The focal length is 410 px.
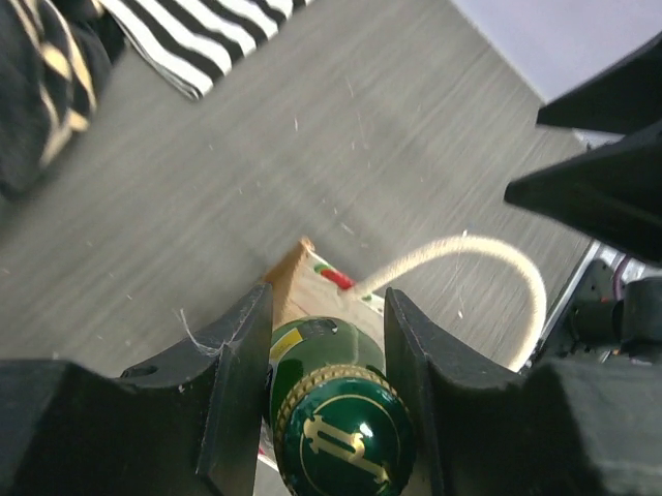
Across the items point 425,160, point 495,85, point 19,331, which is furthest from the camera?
point 495,85

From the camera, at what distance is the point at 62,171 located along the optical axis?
0.385 metres

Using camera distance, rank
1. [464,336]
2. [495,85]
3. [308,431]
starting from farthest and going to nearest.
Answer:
[495,85] → [464,336] → [308,431]

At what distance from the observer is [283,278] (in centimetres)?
30.5

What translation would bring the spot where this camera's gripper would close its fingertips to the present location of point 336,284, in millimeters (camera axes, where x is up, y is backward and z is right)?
(-9, -149, 6)

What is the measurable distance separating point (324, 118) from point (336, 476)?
45.2 centimetres

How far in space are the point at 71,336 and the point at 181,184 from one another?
0.574 feet

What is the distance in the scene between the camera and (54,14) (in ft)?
1.054

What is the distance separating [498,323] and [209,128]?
0.410m

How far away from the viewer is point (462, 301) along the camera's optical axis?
0.490 metres

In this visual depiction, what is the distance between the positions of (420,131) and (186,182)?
0.296 metres

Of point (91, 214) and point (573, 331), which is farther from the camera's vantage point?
point (573, 331)

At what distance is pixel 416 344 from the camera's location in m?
0.093

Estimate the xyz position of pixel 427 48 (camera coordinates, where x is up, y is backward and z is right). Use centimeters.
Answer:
(27.9, -55.6, 13.3)

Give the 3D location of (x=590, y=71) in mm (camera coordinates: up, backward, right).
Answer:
(263, -589, 381)

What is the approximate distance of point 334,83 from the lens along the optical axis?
49.8 cm

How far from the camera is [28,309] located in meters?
0.355

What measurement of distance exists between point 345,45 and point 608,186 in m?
0.415

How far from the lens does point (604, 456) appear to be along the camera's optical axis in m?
0.035

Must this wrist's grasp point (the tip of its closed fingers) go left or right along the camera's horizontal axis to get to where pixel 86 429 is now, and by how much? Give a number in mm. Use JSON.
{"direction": "left", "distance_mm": 23}

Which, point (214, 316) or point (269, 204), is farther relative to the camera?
point (269, 204)

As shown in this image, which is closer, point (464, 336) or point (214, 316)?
point (214, 316)

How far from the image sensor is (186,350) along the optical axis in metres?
0.087

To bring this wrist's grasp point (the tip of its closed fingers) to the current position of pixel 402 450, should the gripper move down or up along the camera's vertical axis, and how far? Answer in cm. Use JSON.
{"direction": "down", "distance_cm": 2.6}

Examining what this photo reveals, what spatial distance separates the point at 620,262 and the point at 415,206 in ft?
1.079

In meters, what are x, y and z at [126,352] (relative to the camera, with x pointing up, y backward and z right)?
(-0.095, -0.371, -0.189)

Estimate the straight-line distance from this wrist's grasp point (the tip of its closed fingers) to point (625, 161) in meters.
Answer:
0.146
